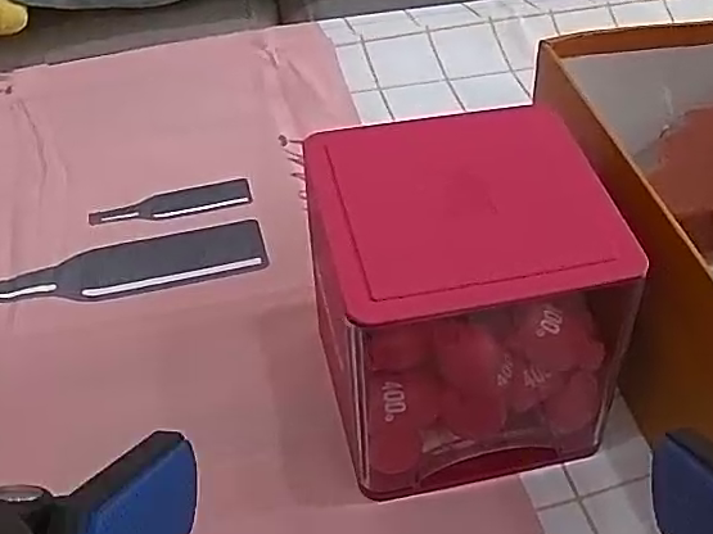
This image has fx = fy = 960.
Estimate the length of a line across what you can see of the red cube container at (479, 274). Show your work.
True size ≈ 16.1 cm
Edges: (456, 116), (509, 472)
Size in pixels = sqrt((509 - 456)^2 + (472 - 116)^2) = 360 px
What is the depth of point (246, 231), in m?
0.547
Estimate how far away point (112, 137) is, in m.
0.615
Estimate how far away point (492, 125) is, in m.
0.427
